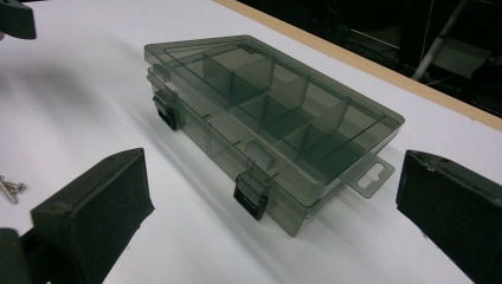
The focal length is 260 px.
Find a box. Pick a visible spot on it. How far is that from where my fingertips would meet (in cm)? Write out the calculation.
Where the fingertips would meet: at (270, 156), depth ~ 11.2 cm
Box: at (294, 133), depth ~ 19.5 cm
Ahead = object depth - fingertip depth = 19.5 - 11.2 = 8.3 cm
Right of the fingertips ~ 2.4 cm
Down from the fingertips ~ -1.3 cm
Straight-line distance = sqrt(ahead**2 + right**2 + down**2) = sqrt(8.3**2 + 2.4**2 + (-1.3)**2) = 8.7 cm
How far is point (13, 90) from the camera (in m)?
0.26
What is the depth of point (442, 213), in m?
0.07
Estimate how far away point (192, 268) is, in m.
0.16
